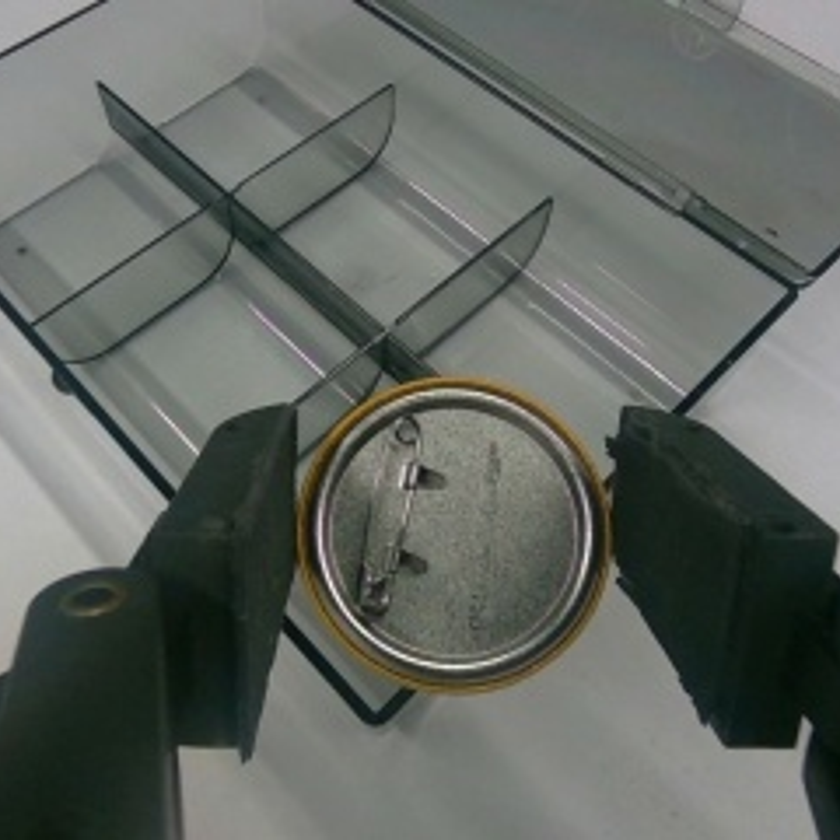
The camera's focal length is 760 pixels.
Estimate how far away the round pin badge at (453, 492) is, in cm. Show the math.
True size ≈ 4.0 cm
Endpoints: (453, 379), (453, 691)
Size in the image = 691 - 379 = 312 px
Distance = focal length * true size / size in the image = 760 * 4.0 / 312 = 9.7 cm
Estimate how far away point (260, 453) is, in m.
0.088
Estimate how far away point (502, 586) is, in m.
0.095
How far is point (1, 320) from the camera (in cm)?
20.8
